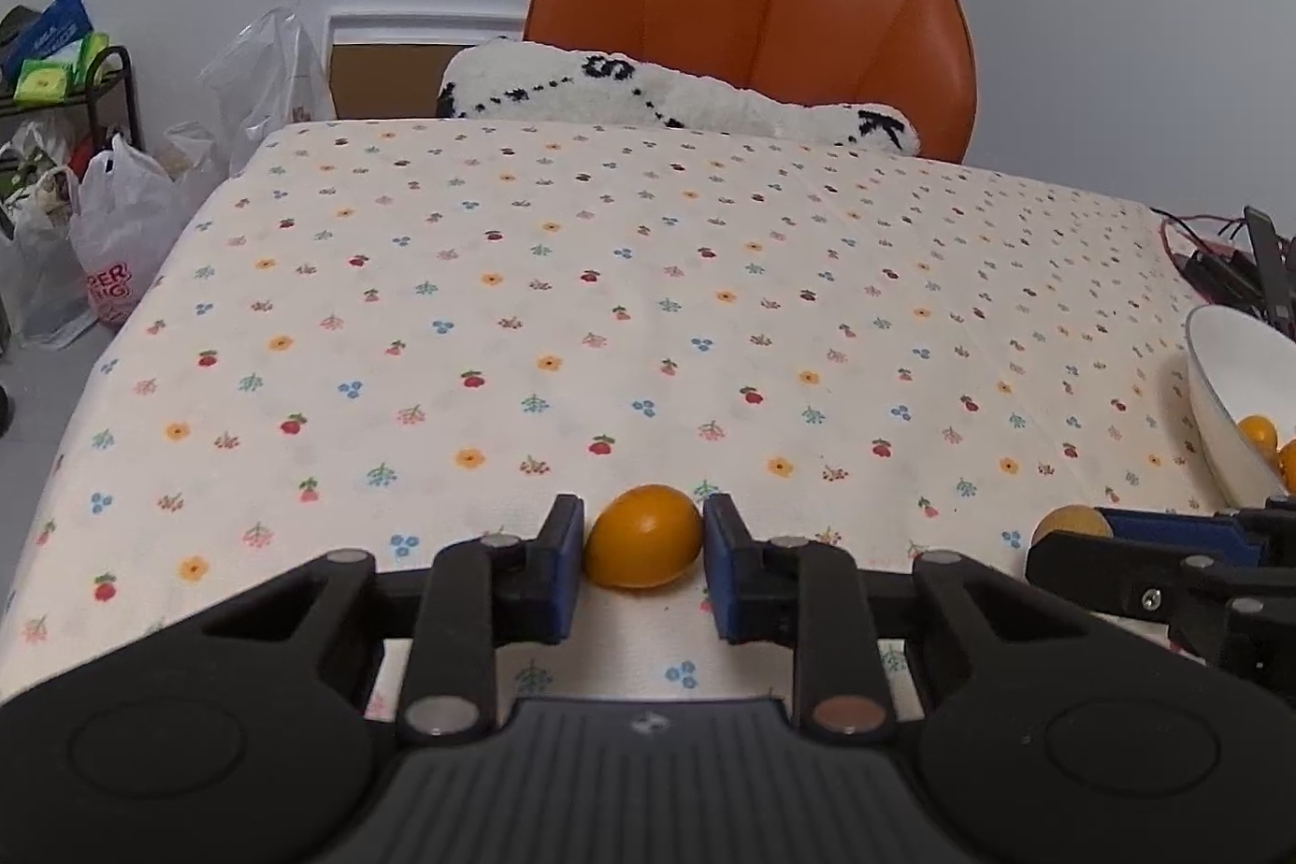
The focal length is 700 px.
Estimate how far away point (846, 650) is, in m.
0.072
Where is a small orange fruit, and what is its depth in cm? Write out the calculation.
Pixel: (647, 533)
Edge pixels: (642, 485), (642, 588)
Apparent size = 588 - 485 = 103 px
Physical size ≈ 2.3 cm
Distance from the camera = focal length * physical size / apparent size = 700 * 2.3 / 103 = 15.6 cm
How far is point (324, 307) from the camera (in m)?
0.220
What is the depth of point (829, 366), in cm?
24.2
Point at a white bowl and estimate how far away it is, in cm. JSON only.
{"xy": [1245, 365], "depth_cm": 27.2}
